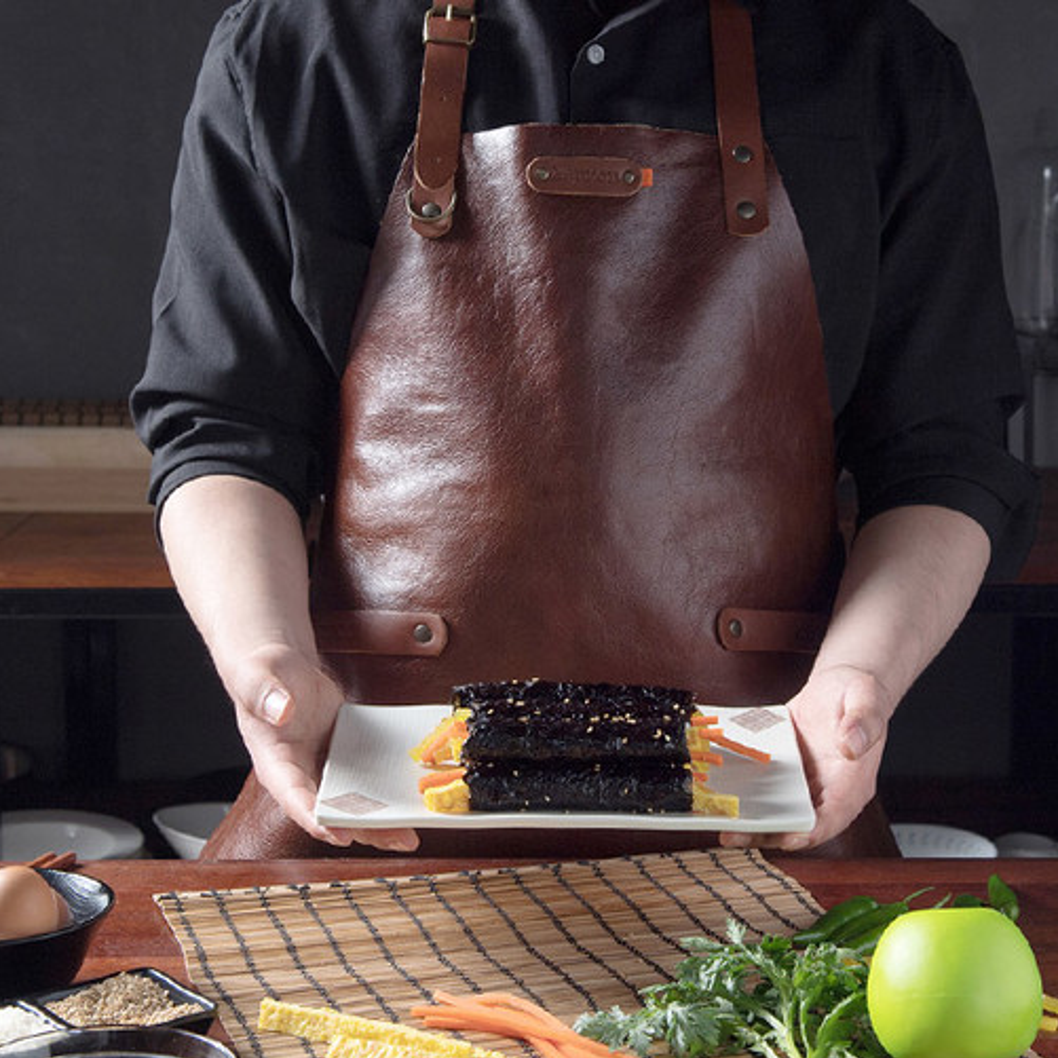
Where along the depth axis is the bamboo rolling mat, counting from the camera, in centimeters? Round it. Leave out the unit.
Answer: 139
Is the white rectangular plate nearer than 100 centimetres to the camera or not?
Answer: no
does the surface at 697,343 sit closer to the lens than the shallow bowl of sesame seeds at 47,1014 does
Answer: no
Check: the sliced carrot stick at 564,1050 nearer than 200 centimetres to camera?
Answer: yes
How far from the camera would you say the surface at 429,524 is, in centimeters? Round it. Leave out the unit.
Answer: 167
